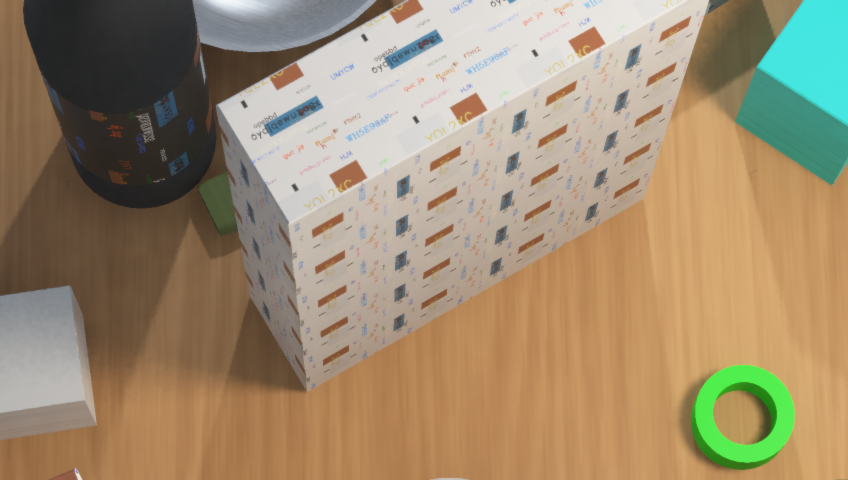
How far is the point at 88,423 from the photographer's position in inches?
51.93

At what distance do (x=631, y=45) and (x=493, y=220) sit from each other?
16.3 centimetres

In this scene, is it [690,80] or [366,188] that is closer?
[366,188]

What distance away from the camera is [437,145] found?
1.065m

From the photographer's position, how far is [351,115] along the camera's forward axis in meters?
1.061

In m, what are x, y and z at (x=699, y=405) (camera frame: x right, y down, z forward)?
(0.137, 0.082, 1.315)

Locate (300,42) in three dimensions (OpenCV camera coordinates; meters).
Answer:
(-0.062, -0.099, 1.334)

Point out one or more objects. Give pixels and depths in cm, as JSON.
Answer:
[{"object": "box", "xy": [441, 158], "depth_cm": 108.5}]

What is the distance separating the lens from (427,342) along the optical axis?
4.401ft

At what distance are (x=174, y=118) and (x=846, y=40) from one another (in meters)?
0.331

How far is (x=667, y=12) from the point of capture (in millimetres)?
1078

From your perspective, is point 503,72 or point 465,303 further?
point 465,303

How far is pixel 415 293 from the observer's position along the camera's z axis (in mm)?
1272

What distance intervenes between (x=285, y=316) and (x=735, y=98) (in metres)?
0.289

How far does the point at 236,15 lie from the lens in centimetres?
138.1

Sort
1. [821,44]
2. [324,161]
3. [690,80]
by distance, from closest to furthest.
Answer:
[324,161]
[821,44]
[690,80]

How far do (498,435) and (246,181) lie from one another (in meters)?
0.281

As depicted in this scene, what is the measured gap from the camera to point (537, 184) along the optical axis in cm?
121.3
